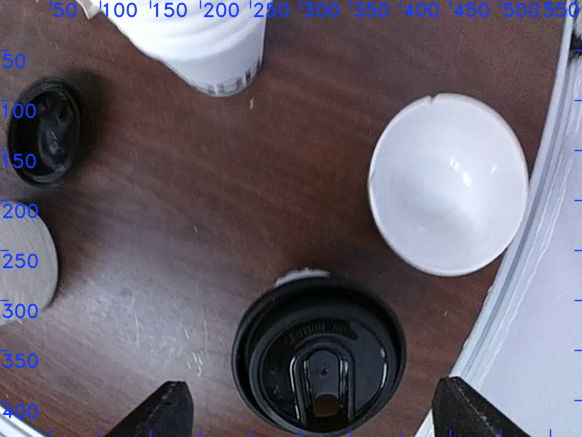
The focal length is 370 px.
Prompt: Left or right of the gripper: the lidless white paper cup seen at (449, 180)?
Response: right

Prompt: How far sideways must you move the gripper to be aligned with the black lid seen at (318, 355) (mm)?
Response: right by 3

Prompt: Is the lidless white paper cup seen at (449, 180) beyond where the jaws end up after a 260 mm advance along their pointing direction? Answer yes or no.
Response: no

